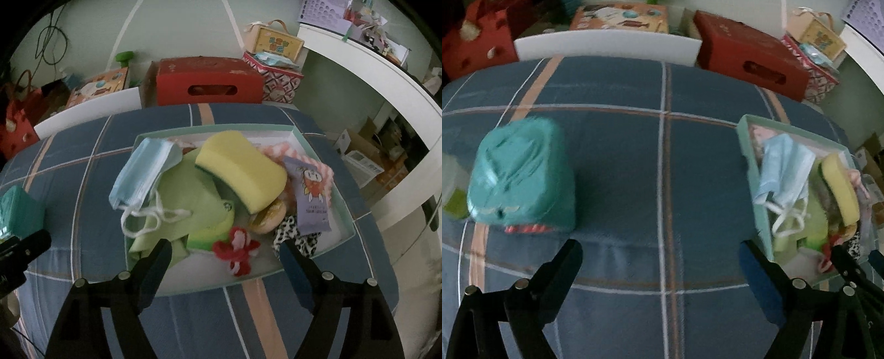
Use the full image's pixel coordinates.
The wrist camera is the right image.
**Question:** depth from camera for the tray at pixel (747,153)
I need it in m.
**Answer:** 0.234 m

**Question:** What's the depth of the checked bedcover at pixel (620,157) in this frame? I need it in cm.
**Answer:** 21.7 cm

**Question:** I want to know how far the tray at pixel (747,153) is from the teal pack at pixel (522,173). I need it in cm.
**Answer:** 23.2 cm

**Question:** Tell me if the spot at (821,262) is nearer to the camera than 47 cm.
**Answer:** yes

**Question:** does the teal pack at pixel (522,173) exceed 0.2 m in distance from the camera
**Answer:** no

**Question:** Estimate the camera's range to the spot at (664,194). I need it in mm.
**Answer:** 206 mm

